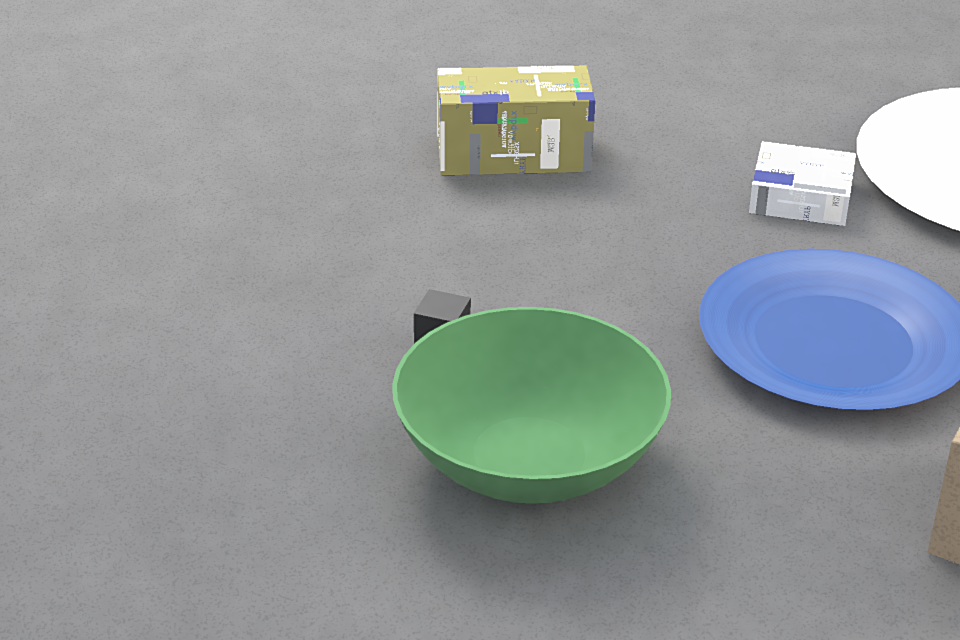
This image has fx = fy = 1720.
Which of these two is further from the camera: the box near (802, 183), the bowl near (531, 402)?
the box
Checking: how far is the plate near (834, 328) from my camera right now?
1.28 meters
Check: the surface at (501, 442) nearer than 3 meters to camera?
yes
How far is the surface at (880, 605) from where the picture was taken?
1.06 meters
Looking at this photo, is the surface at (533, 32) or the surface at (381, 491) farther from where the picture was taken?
the surface at (533, 32)
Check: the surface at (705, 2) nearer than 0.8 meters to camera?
no
